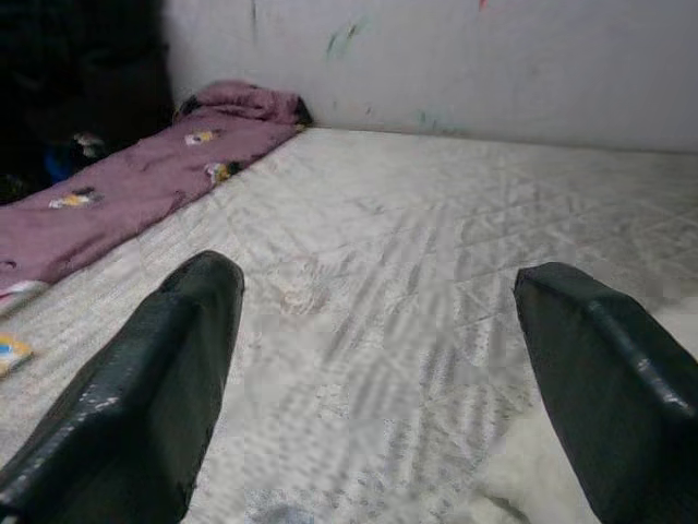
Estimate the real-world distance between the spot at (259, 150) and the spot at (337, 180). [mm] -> approx. 299 millimeters
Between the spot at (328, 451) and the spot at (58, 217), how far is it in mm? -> approx. 835 millimeters
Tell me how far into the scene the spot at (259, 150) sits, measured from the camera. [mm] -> approx. 1277 millimeters
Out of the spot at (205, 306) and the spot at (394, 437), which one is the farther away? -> the spot at (394, 437)
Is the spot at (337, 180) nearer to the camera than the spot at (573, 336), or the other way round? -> the spot at (573, 336)
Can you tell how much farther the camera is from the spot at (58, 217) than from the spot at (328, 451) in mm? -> approx. 483 millimeters
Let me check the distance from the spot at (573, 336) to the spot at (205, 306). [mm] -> approx. 65 millimeters
